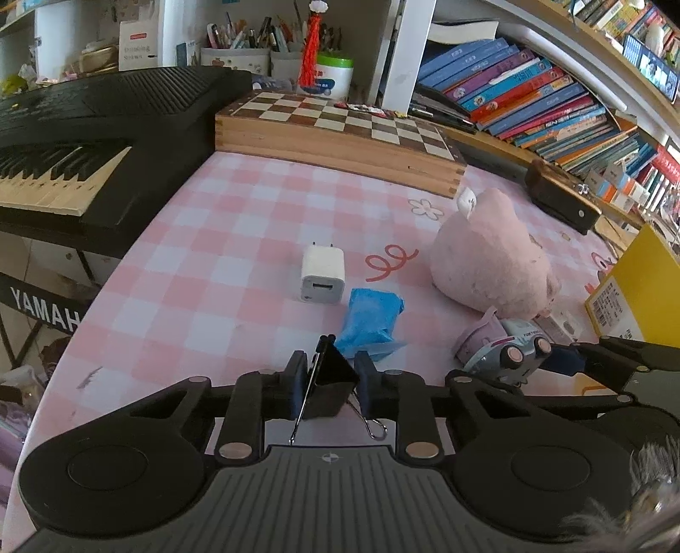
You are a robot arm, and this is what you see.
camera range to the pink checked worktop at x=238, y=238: 0.239 metres
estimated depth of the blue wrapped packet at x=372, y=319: 0.181 metres
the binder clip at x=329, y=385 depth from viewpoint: 0.123 metres
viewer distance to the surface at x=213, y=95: 0.342 metres
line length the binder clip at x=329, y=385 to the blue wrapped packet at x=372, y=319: 0.066 metres
